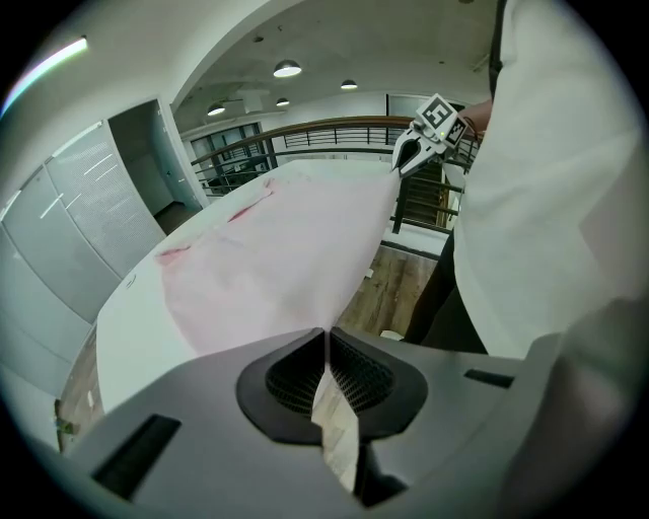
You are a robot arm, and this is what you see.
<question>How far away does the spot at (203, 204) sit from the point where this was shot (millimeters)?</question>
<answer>2245 millimeters</answer>
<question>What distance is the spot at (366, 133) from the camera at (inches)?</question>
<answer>178.9 inches</answer>
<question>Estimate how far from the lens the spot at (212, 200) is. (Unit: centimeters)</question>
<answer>241.6 centimeters</answer>
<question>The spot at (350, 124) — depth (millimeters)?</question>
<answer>888 millimeters</answer>
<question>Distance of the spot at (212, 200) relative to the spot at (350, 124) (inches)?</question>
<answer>108.8 inches</answer>
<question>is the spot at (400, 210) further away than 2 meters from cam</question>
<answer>nope</answer>
